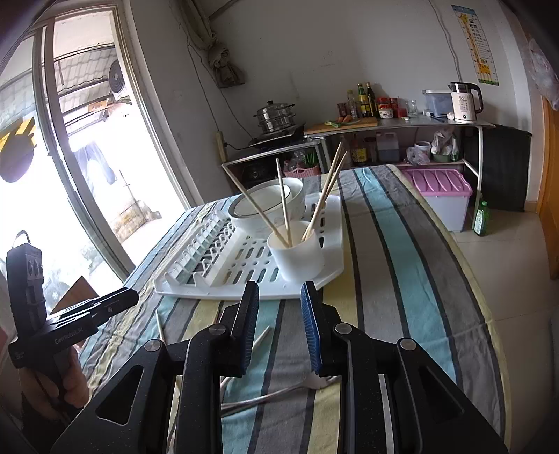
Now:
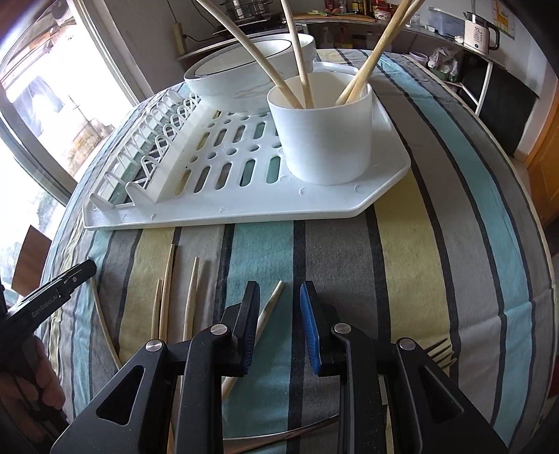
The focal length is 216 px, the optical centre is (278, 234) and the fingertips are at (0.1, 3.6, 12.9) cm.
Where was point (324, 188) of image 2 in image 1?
[295, 284]
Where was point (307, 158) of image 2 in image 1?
[286, 270]
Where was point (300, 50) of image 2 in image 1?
[286, 209]
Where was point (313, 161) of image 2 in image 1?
[289, 271]
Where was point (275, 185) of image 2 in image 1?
[273, 283]
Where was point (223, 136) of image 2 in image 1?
[251, 252]
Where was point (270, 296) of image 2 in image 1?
[262, 333]
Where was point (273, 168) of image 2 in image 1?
[274, 274]
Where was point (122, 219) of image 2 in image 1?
[186, 292]
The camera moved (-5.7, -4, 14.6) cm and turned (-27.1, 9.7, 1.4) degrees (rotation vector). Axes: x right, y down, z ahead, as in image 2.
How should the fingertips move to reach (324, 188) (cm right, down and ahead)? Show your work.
In image 1: (295, 284)
Lens distortion: small
Corrected for the turn = (295, 284) rotated by (27.1, -9.7, -1.4) degrees = (258, 180)
Parallax in x = 258 - 324 = -66 px
Pixels from centre = 258 - 278 = -20 px
Depth = (focal length * move right - pixels from centre * move ahead) / parallax = (216 * (-5.7) - (-20) * 14.6) / (-66) = (-1231.2 - (-292)) / (-66) = -939.2 / (-66) = 14.2 cm
Right of the camera = (x - centre x) * depth / focal length = (324 - 278) * 14.2 / 216 = 3.0 cm
Down from the camera = (y - centre y) * depth / focal length = (188 - 234) * 14.2 / 216 = -3.0 cm
From the fingertips = (right, down, depth) - fingertips = (3.0, -3.0, 14.2) - (0.1, 3.6, 12.9) = (2.9, -6.6, 1.3) cm
Between the fingers? no
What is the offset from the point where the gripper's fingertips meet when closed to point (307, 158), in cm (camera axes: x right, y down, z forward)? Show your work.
In image 1: (286, 270)
Lens distortion: small
Corrected for the turn = (286, 270) rotated by (27.1, -9.7, -1.4) degrees = (248, 165)
Parallax in x = 248 - 307 = -59 px
Pixels from centre = 248 - 278 = -30 px
Depth = (focal length * move right - pixels from centre * move ahead) / parallax = (216 * (-5.7) - (-30) * 14.6) / (-59) = (-1231.2 - (-438)) / (-59) = -793.2 / (-59) = 13.4 cm
Right of the camera: about 1.9 cm
Down from the camera: about -5.0 cm
From the fingertips = (right, down, depth) - fingertips = (1.9, -5.0, 13.4) - (0.1, 3.6, 12.9) = (1.8, -8.6, 0.5) cm
Between the fingers? no
